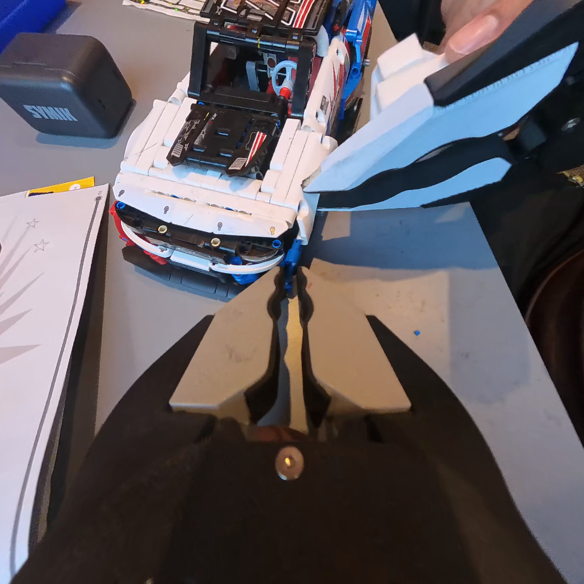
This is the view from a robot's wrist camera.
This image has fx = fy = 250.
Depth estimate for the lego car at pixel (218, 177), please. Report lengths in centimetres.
approx. 13.6cm
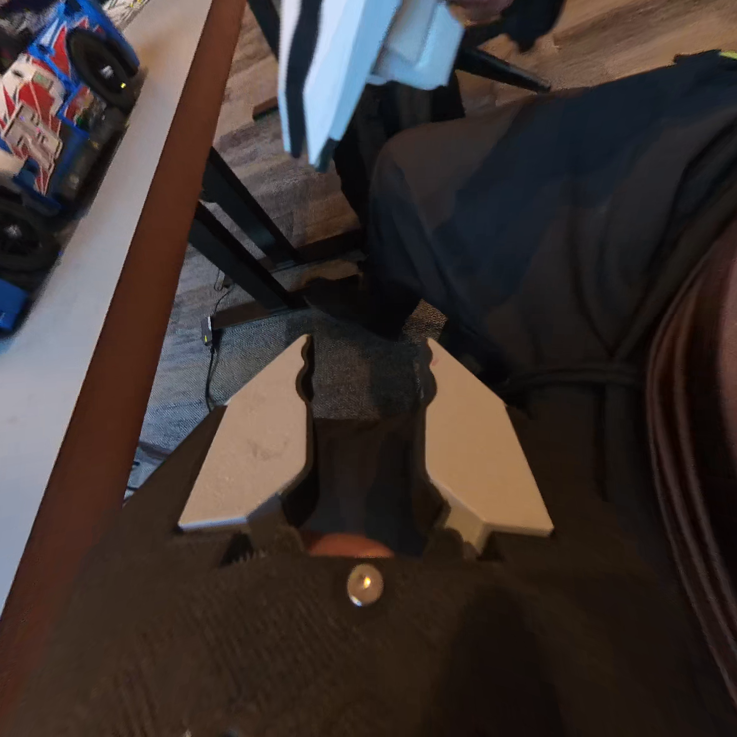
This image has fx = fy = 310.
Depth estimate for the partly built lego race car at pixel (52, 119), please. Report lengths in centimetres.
approx. 20.8cm
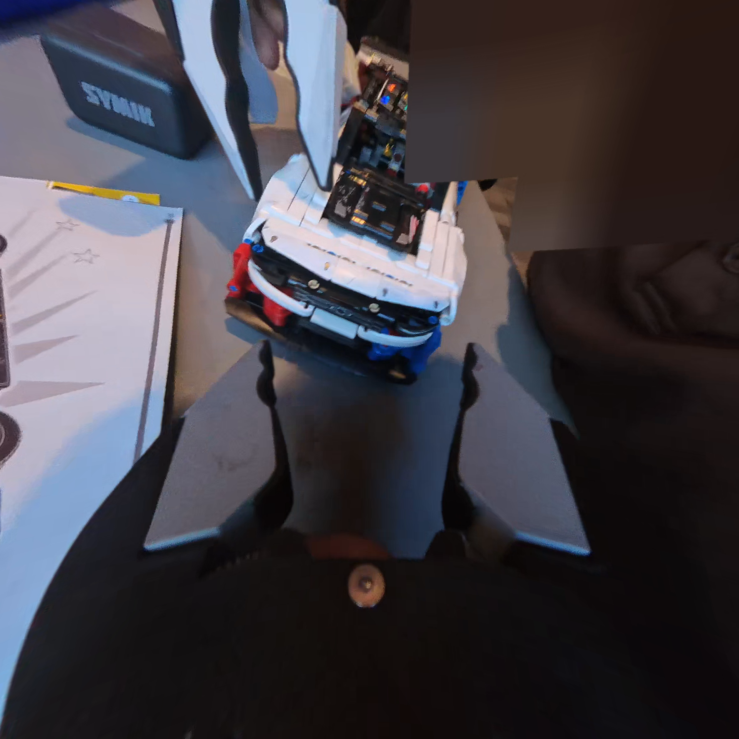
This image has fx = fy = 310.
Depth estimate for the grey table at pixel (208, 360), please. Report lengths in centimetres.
approx. 16.3cm
